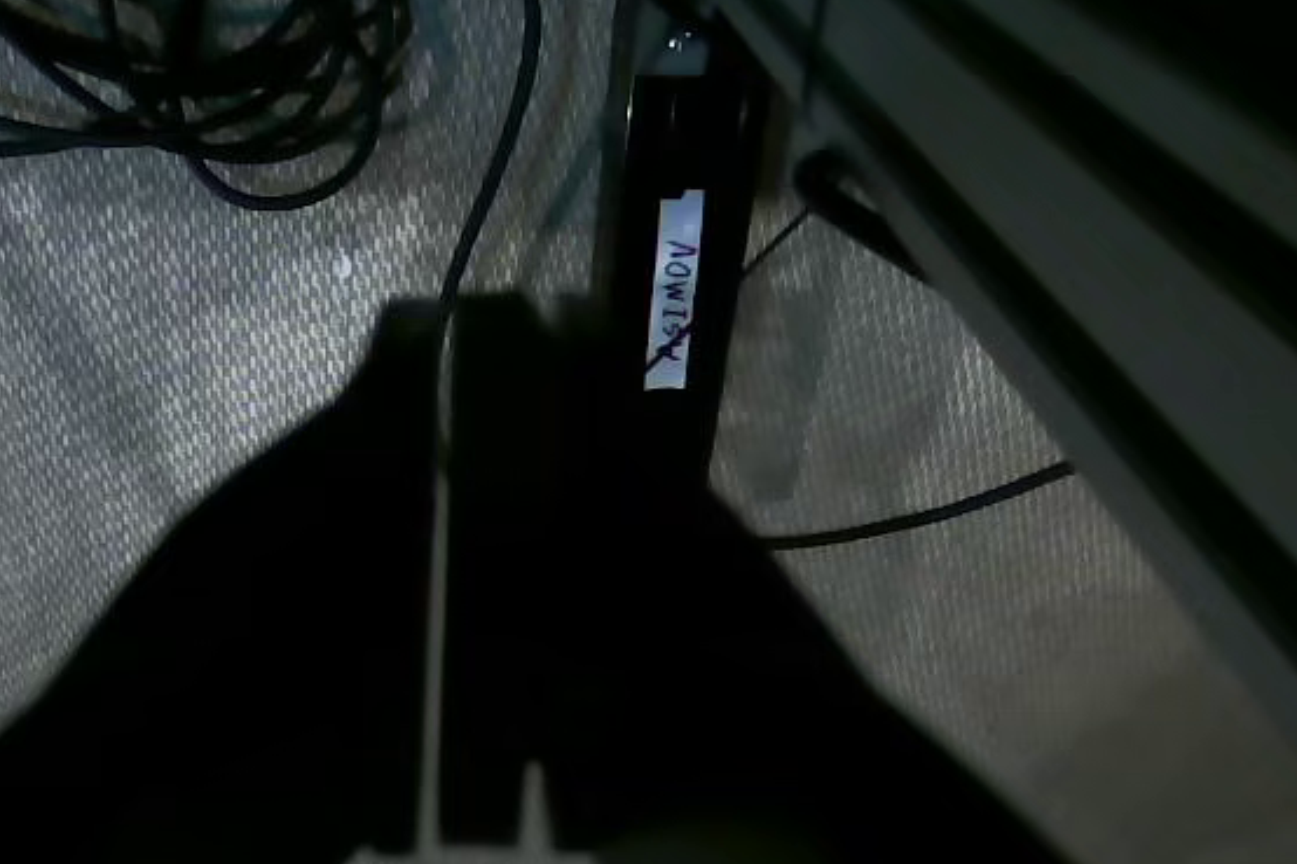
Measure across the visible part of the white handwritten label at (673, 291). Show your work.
Physical size ≈ 9.8 cm
Opposite edges: (665, 389), (683, 193)
Size in pixels = sqrt((683 - 665)^2 + (389 - 193)^2) = 197 px
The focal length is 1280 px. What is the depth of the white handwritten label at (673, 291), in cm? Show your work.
Distance from the camera = focal length * physical size / size in pixels = 1280 * 9.8 / 197 = 63.7 cm
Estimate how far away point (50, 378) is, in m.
0.66
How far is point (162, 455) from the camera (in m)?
0.69
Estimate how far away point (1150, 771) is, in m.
0.94
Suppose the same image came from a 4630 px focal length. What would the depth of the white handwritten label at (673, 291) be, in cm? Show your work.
Distance from the camera = focal length * physical size / size in pixels = 4630 * 9.8 / 197 = 230.3 cm
